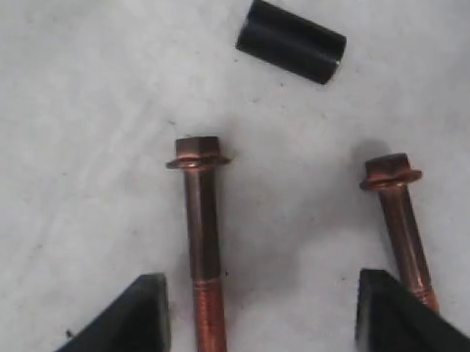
Q: Would the outer bolt at (401, 226) be on the left or right hand side of a person looking over the camera's shoulder?
A: right
Q: If the wrist rolled 180 degrees so the camera is upside down, would the outer bolt at (401, 226) show up to the left or right of the inner bolt at (202, 249)?
A: left
